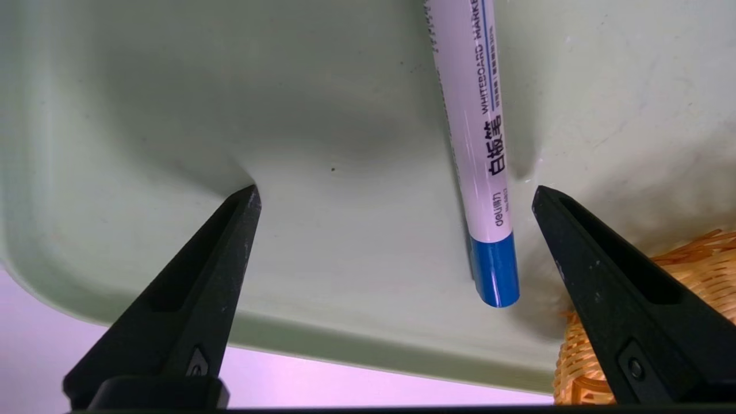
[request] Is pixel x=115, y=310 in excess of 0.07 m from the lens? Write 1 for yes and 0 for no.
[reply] 1
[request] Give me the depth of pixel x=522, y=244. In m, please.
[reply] 0.144 m.
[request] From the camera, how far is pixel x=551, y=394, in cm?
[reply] 21.8 cm.
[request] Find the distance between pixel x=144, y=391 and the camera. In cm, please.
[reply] 5.7 cm.
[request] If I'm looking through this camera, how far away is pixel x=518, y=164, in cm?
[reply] 12.3 cm.
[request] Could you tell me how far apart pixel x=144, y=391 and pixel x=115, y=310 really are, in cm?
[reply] 10.7 cm.
